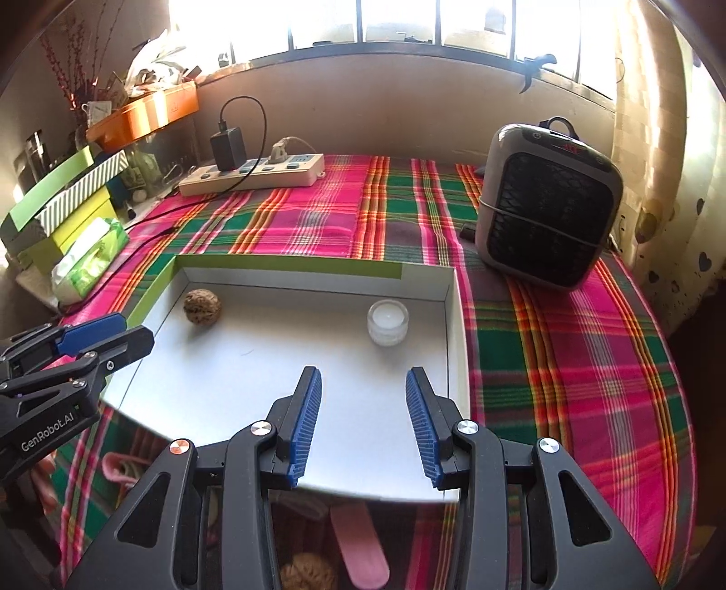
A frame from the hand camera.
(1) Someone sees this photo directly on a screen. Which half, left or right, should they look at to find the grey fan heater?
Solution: right
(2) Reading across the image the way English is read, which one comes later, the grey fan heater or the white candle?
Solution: the grey fan heater
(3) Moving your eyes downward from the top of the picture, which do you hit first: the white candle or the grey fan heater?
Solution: the grey fan heater
